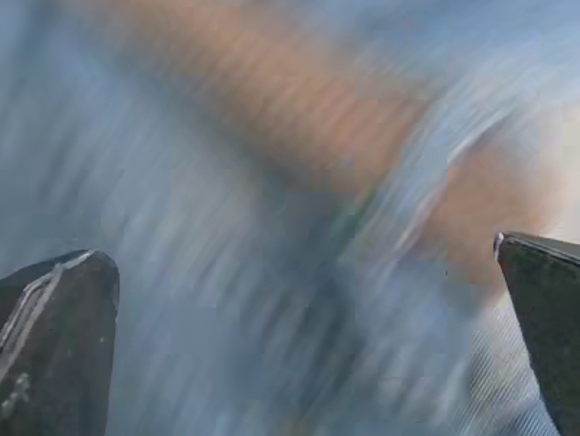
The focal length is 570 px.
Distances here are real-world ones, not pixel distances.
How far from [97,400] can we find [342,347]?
0.086 meters

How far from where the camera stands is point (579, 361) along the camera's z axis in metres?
0.080

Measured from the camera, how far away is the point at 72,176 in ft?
0.550

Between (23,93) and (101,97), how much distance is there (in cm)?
2.4

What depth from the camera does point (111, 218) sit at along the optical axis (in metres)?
0.165

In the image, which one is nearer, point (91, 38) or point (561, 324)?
point (561, 324)

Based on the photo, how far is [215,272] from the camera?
0.530 ft

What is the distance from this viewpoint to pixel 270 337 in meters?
0.159

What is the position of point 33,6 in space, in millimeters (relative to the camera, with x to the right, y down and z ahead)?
(-86, -71, 186)

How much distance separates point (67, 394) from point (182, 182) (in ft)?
0.337

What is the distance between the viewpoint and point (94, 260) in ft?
0.297

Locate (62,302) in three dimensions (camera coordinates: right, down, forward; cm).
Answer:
(-3.0, 1.1, 7.3)

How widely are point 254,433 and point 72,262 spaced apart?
91mm

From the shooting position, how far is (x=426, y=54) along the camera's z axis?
183mm

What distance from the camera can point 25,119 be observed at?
0.563ft

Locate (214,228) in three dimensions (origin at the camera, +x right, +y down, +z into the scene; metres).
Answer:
(-0.022, 0.003, 0.165)

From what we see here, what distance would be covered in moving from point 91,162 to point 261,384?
0.274 ft

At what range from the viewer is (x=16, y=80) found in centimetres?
17.5
